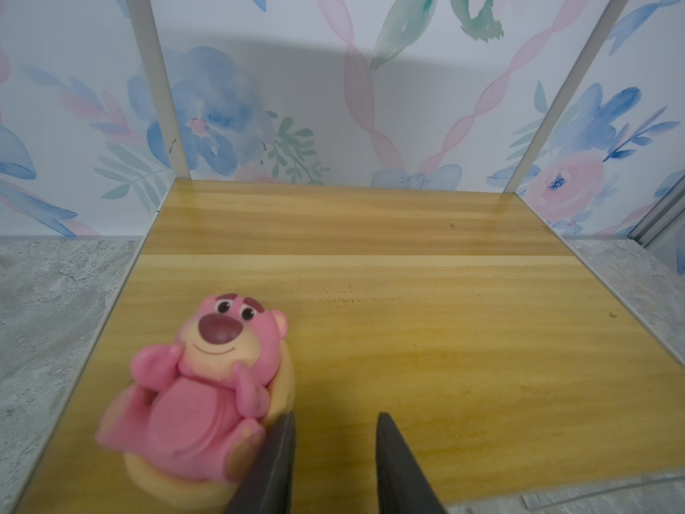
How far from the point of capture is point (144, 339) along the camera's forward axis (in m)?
0.125

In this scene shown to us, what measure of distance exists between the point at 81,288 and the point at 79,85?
20.5cm

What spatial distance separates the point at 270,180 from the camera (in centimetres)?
40.0

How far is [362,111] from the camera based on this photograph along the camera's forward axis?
0.367 metres

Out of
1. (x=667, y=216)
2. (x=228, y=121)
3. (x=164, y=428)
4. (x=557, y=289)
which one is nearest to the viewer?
(x=164, y=428)

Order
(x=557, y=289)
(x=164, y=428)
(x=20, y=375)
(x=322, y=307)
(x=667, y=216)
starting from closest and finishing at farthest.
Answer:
1. (x=164, y=428)
2. (x=322, y=307)
3. (x=557, y=289)
4. (x=20, y=375)
5. (x=667, y=216)

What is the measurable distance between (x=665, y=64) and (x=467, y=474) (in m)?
0.573

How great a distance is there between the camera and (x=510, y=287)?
0.181 meters

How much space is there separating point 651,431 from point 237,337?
0.602 ft

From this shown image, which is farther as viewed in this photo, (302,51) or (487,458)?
(302,51)

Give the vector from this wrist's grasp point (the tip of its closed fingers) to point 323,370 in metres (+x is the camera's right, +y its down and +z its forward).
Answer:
(-0.006, -0.004, 0.033)

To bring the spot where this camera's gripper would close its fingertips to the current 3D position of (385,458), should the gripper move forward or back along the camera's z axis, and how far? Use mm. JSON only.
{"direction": "back", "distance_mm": 19}

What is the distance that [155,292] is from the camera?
14.3cm

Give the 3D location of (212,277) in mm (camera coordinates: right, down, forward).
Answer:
(-70, 11, 154)

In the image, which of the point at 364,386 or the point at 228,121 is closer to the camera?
the point at 364,386

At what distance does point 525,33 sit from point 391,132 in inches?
7.01

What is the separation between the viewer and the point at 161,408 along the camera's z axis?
82 mm

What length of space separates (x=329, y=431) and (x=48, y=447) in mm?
97

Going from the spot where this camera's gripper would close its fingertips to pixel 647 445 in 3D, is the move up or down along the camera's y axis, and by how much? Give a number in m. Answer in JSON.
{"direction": "down", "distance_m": 0.024}

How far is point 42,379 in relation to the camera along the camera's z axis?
0.251 metres

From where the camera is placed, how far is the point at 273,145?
372 millimetres

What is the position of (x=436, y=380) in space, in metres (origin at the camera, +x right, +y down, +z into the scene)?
(0.043, 0.053, 0.132)

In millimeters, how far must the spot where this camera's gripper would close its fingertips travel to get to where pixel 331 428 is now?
21

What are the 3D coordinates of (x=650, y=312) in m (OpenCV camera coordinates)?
(0.445, 0.076, 0.427)

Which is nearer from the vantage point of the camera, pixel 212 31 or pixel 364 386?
pixel 364 386

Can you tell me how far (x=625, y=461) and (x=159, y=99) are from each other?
11.51 inches

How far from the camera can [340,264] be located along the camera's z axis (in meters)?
0.174
